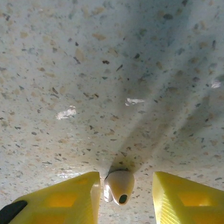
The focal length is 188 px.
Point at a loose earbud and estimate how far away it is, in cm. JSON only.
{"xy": [119, 185], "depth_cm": 8.9}
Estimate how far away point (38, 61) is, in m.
0.07
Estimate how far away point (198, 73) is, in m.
0.06
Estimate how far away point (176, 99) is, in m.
0.07
